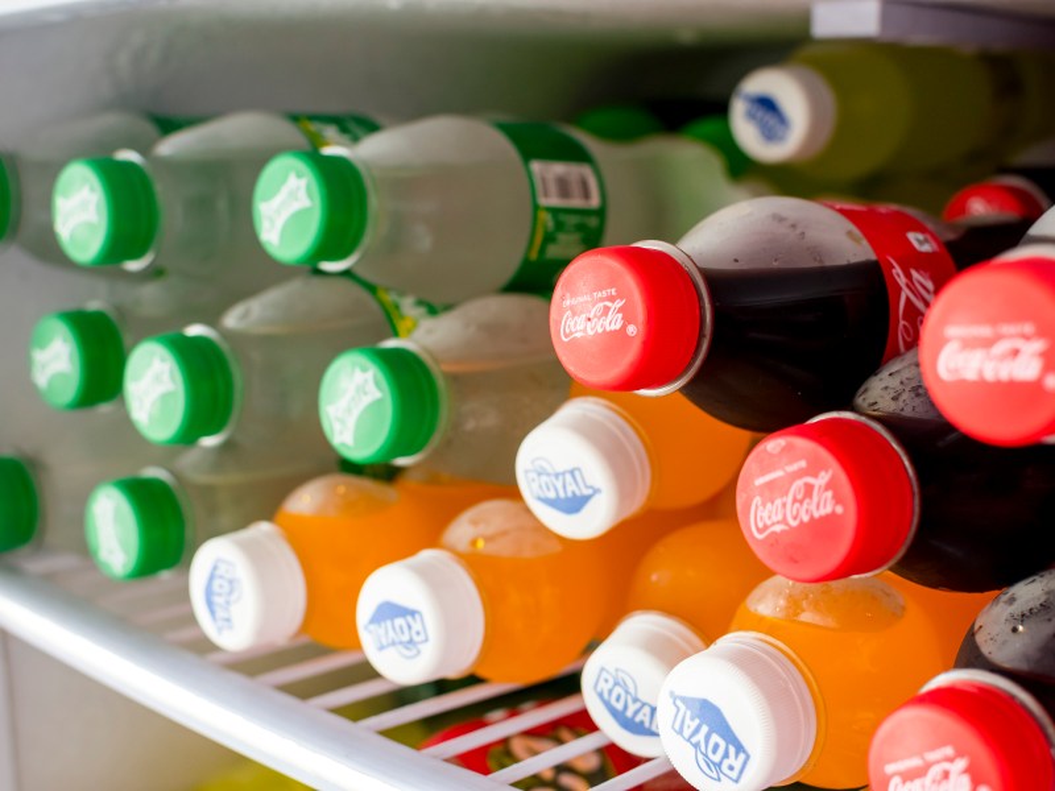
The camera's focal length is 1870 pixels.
**Check which of the red bottle cap at (827, 498) and the white bottle cap at (634, 678) is farther from the camera.
A) the white bottle cap
B) the red bottle cap**
A

**will need to grip the green bottle cap at (380, 404), how wide is it
A) 1.2 inches
B) 2.4 inches**
A

**Let's figure out how wide the red bottle cap at (827, 498) is.
A) 2.0 inches
B) 1.1 inches**
B

**What's the straight distance from the white bottle cap at (634, 678) over to the red bottle cap at (827, 498)?
A) 5.7 inches
B) 3.5 inches**
B

**Is it the soda bottle at (479, 202) or the coca-cola bottle at (760, 305) that's closer to the camera?
A) the soda bottle
B) the coca-cola bottle**
B

